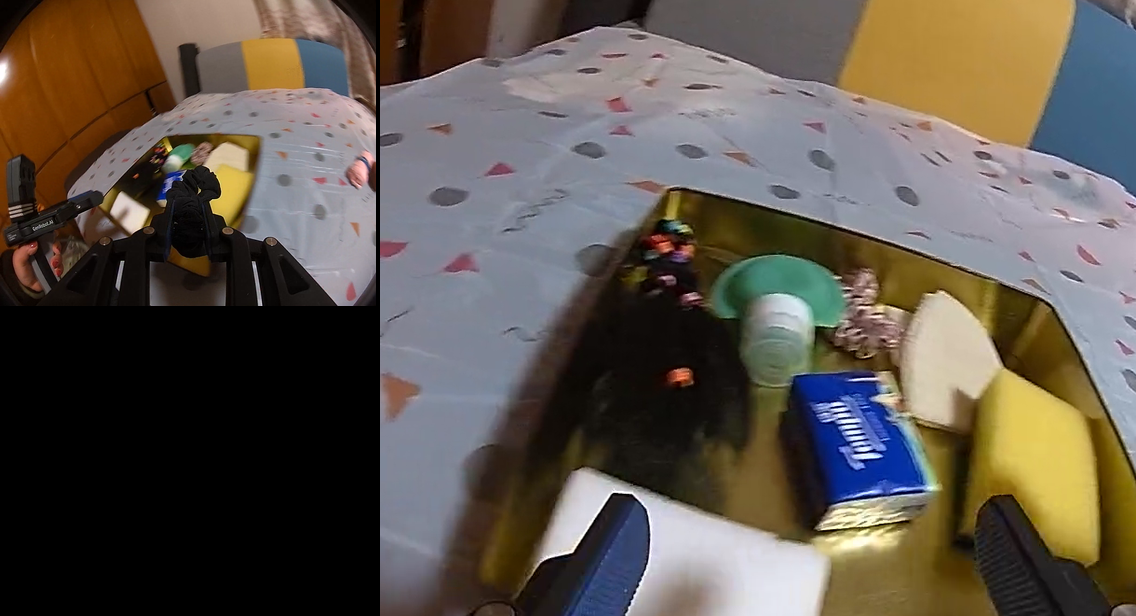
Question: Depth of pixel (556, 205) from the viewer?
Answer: The depth of pixel (556, 205) is 39.8cm.

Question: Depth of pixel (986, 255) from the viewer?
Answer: The depth of pixel (986, 255) is 55.0cm.

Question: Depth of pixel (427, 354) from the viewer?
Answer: The depth of pixel (427, 354) is 26.2cm.

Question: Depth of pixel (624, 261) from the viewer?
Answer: The depth of pixel (624, 261) is 28.1cm.

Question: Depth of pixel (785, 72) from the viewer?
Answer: The depth of pixel (785, 72) is 98.3cm.

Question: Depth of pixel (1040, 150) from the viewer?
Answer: The depth of pixel (1040, 150) is 98.3cm.

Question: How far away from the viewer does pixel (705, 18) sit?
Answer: Pixel (705, 18) sits 96.0cm from the camera.

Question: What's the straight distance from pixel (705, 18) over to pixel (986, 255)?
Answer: Measured point to point, pixel (705, 18) and pixel (986, 255) are 71.4cm apart.

